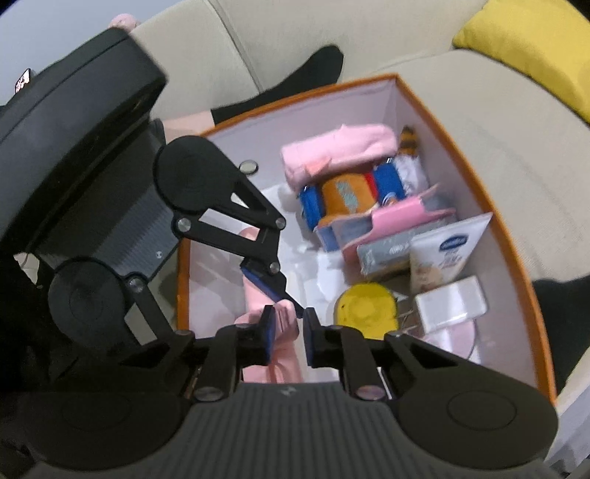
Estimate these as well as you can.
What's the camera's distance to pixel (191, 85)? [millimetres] About 427mm from the camera.
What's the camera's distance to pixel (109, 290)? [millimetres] About 112mm from the camera.
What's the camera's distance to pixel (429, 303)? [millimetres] About 187mm from the camera.
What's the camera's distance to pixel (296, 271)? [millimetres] About 284mm from the camera.
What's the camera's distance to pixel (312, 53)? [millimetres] About 433mm from the camera.
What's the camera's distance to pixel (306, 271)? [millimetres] About 280mm from the camera.
